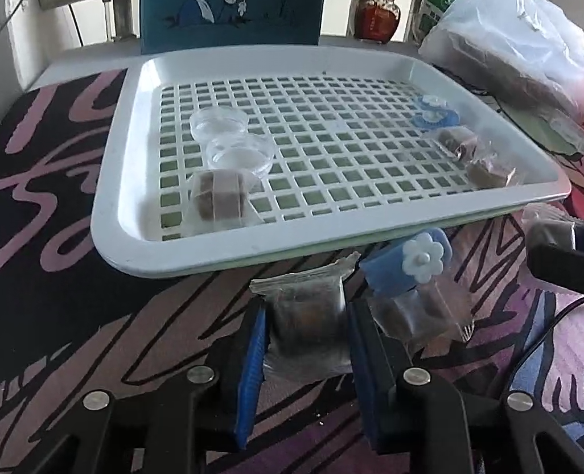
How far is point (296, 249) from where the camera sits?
0.136 metres

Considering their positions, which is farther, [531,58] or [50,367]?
[531,58]

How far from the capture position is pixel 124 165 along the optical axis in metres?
0.163

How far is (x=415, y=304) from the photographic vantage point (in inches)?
5.62

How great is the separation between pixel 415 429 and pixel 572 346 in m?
0.159

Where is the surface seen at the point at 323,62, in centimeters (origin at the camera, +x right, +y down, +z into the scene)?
(3.2, -17.8, 32.7)

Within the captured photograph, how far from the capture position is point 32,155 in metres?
0.217

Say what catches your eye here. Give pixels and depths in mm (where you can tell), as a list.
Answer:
- blue flower clip (434,113): 261 mm
- clear-wrapped brown snack (303,315)
- wrapped snack (423,315): 140 mm
- white lattice tray (121,201): 146 mm

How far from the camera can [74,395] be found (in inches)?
4.51

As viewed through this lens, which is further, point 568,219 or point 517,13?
point 517,13

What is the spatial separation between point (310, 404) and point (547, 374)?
0.125m

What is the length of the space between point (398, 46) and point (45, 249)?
1.913ft

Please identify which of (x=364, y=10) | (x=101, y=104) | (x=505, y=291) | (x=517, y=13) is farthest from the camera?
(x=364, y=10)

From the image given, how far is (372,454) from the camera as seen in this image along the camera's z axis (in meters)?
0.114

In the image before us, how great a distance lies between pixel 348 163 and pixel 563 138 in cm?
34.2

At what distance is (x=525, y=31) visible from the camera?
34.1 centimetres

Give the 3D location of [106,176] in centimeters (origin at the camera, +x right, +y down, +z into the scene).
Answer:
(-9.3, -2.9, 15.5)

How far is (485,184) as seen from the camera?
21.4 cm
